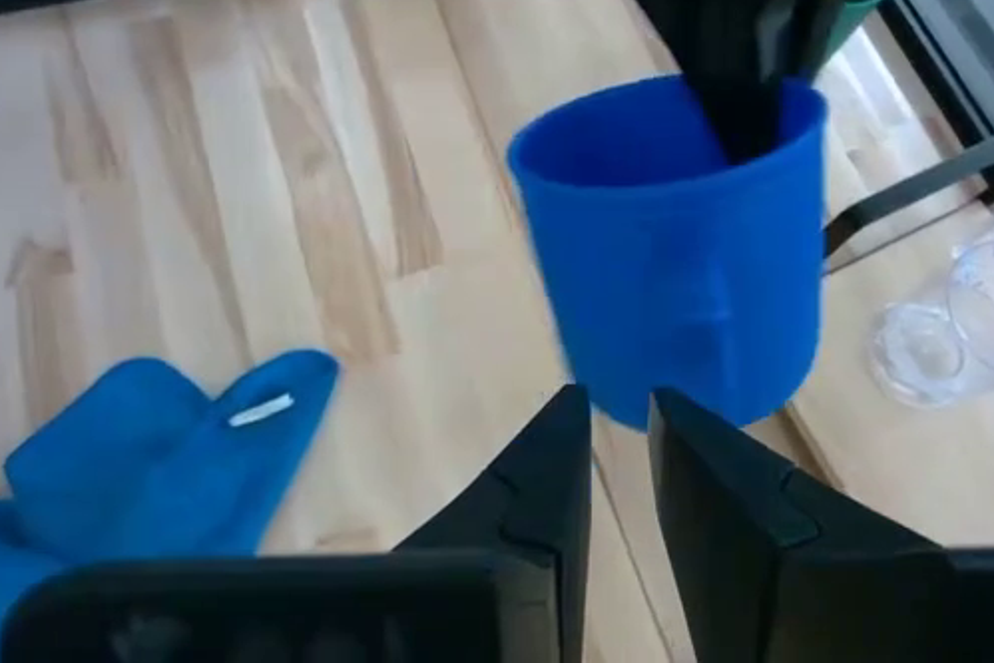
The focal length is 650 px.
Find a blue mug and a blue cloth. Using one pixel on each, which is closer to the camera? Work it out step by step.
Blue mug: pixel (676, 235), depth ≈ 14.4 cm
Blue cloth: pixel (144, 482), depth ≈ 34.4 cm
Compare the depths: 14.4 < 34.4
Closer: blue mug
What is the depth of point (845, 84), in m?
0.514
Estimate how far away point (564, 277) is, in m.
0.162
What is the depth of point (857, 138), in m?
0.498
